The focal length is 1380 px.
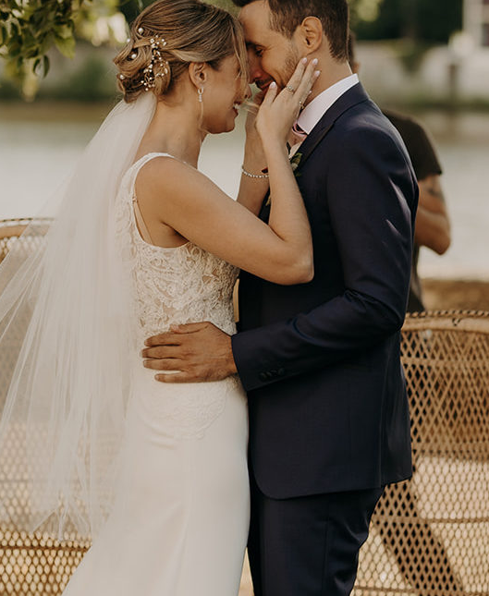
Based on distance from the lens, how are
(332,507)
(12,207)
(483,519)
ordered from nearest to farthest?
1. (332,507)
2. (483,519)
3. (12,207)

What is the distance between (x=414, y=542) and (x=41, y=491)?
116 centimetres

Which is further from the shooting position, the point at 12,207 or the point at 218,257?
the point at 12,207

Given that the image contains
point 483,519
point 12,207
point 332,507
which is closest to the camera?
point 332,507

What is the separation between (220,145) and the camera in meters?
40.2

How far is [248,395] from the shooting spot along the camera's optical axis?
9.81 ft

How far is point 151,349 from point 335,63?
733 millimetres

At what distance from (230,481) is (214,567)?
183mm

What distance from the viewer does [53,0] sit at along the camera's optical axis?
376cm

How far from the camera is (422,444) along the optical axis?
12.5 ft

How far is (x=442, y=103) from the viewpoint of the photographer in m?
46.3

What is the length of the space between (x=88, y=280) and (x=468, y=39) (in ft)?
143

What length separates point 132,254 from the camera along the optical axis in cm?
292

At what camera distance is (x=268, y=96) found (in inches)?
115

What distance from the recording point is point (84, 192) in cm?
303

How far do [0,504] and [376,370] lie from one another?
39.5 inches

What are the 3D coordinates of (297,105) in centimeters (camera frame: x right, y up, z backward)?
(11, 40, -288)

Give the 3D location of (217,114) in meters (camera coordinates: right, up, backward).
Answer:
(-0.06, 0.39, -2.95)

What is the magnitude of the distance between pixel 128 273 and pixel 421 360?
115 centimetres

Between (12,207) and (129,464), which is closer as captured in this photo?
(129,464)

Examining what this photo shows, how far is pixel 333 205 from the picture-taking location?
2811 millimetres

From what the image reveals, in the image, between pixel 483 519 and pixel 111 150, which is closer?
pixel 111 150

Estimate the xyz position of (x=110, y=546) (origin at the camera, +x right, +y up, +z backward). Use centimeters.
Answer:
(-29, -54, -298)
